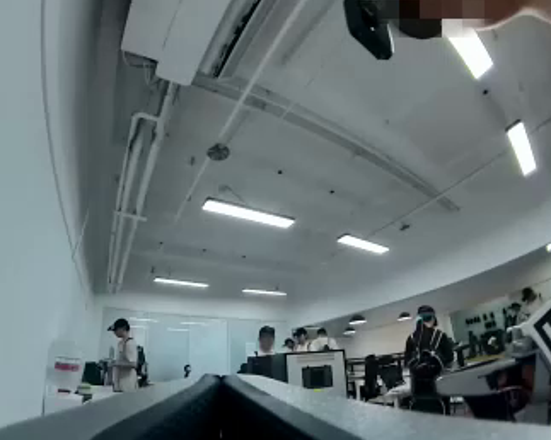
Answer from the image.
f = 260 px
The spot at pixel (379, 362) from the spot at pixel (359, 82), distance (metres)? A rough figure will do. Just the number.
5.0
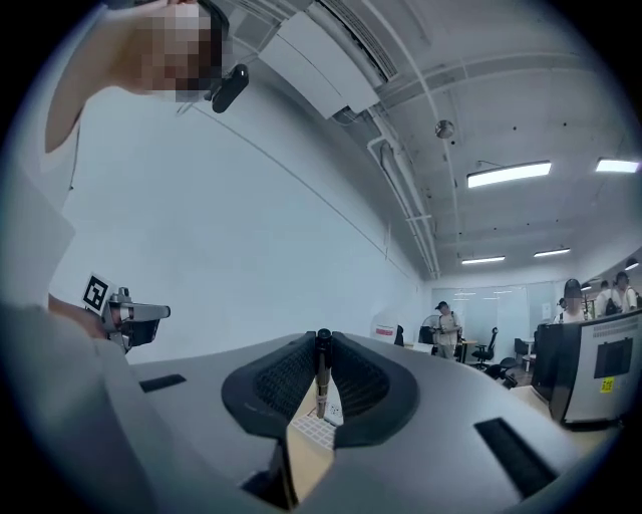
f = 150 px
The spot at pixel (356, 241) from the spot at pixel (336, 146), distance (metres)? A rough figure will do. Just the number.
1.2
